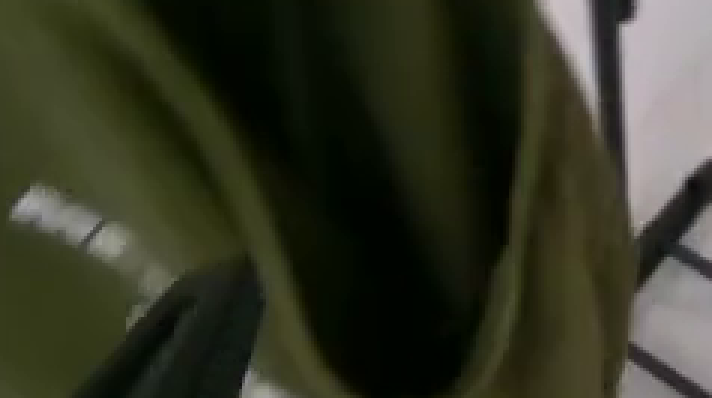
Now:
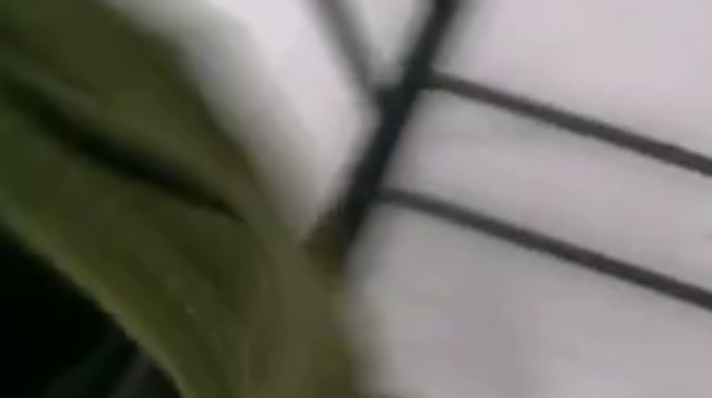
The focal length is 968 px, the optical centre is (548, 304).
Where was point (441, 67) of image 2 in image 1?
[684, 241]
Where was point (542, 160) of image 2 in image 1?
out of view
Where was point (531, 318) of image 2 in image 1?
out of view
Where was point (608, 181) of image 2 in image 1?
out of view
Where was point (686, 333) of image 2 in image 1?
out of view
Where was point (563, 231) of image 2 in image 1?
out of view
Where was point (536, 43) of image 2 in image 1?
out of view
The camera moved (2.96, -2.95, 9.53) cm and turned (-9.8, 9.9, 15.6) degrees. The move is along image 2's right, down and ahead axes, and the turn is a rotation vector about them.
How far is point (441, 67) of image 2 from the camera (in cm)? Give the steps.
In image 1: (684, 241)
Lens distortion: small
With the camera's turn undone = (684, 241) rotated by (9.8, -9.9, -15.6) degrees = (474, 62)
Disparity in x = 474 − 441 = 33 px
Pixels from centre = 474 − 548 = -74 px
Depth = (focal length × move right − pixels from centre × move ahead) ÷ disparity = (968 × 2.96 − (-74) × 9.53) ÷ 33 = (2865.28 − (-705.22)) ÷ 33 = 3570.5 ÷ 33 = 108.2 cm
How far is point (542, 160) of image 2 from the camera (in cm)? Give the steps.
In image 1: out of view, so can't triangulate
Depth by eye ≈ 105.2 cm
